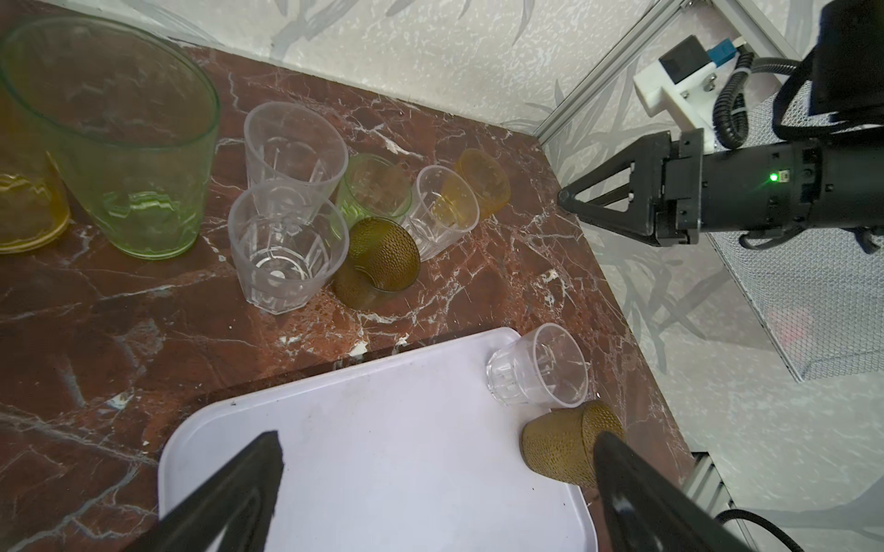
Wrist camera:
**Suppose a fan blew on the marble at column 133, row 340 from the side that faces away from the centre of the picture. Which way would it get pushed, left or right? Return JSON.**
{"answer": "right"}

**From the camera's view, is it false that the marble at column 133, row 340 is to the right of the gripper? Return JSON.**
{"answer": "yes"}

